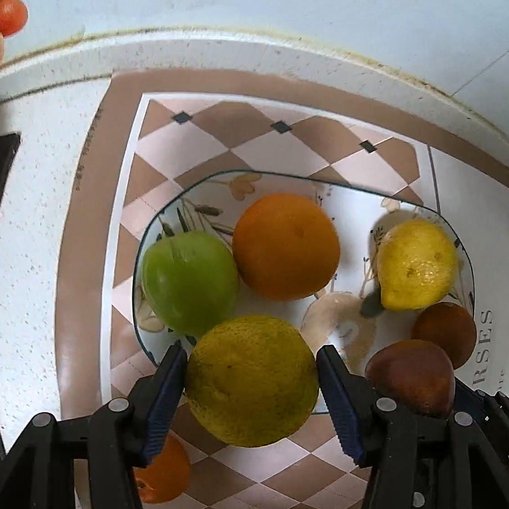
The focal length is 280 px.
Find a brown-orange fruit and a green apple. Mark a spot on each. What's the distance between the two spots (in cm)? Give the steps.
Brown-orange fruit: pixel (444, 332), depth ≈ 15.8 cm
Green apple: pixel (189, 283), depth ≈ 13.2 cm
Difference in the image plane ≈ 17.1 cm
Depth difference = 15.8 - 13.2 = 2.6 cm
Straight-line distance = √(difference in the image plane² + depth difference²) = √(17.1² + 2.6²) = 17.3 cm
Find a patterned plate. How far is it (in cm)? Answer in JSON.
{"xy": [347, 197], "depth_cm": 18.5}
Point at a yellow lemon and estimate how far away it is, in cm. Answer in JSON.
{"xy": [415, 264], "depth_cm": 15.2}
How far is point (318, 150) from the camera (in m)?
0.211
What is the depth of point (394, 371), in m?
0.127
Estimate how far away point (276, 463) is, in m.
0.189
